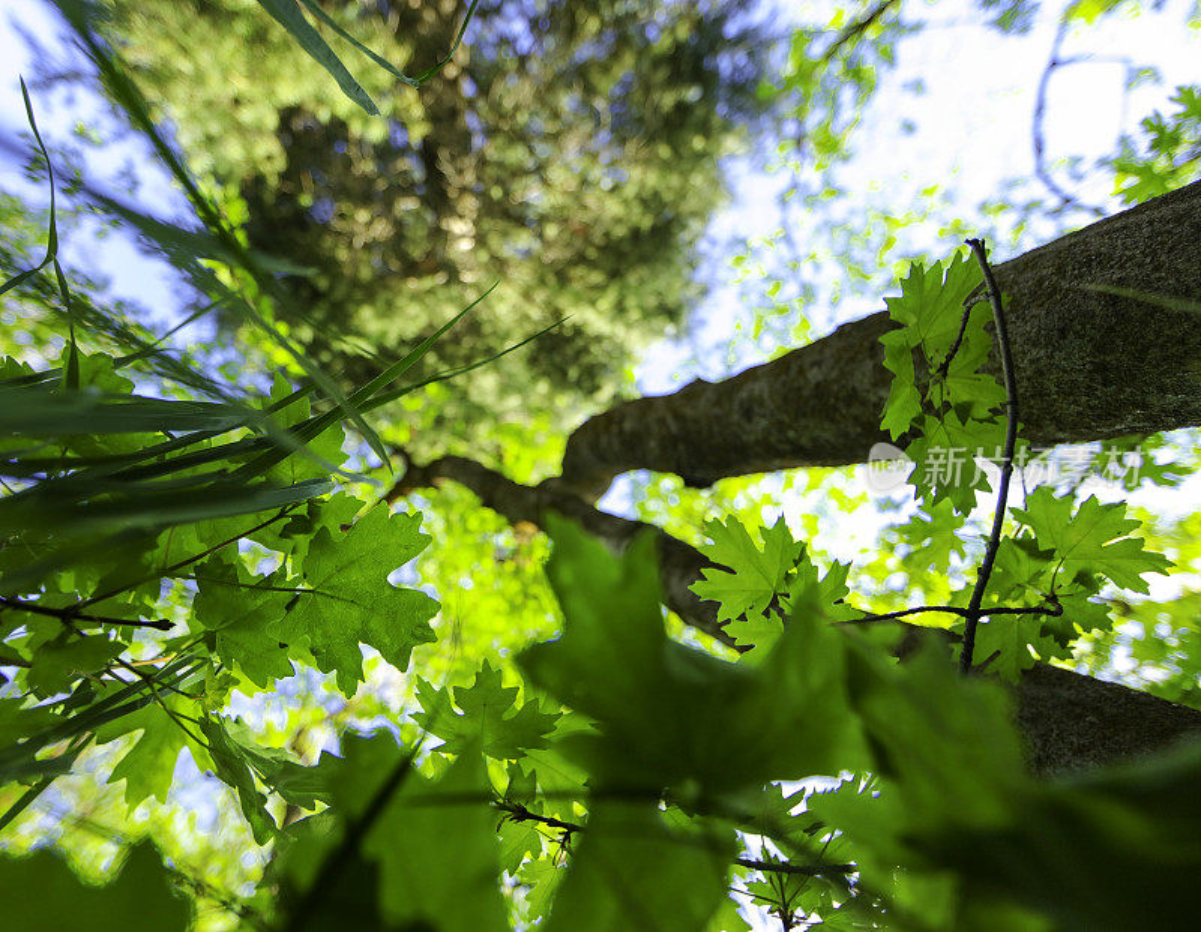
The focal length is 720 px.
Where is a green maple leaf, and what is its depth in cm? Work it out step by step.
Location: (685, 685)
Opposite edges: (565, 631), (862, 757)
Span in the image = sqrt((862 - 565)**2 + (757 - 631)**2) = 323 px
Physical span ~ 6.7 cm
Depth = focal length * physical span / span in the image = 720 * 6.7 / 323 = 14.9 cm
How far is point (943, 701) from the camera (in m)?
0.131
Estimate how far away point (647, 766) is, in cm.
14.9
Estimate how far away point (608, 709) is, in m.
0.151
